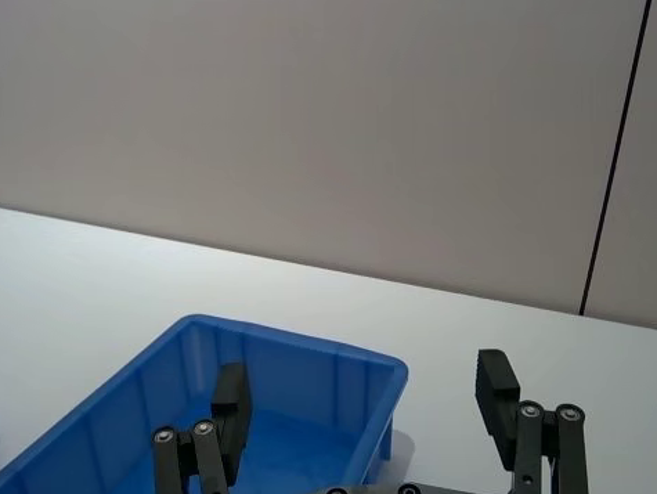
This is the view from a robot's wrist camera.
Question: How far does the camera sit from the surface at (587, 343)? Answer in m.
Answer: Roughly 0.508 metres.

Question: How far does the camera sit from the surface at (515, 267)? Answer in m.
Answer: Roughly 0.569 metres.

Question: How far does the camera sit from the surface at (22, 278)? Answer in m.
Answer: Roughly 0.627 metres.

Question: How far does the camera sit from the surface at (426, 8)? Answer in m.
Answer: Roughly 0.501 metres.

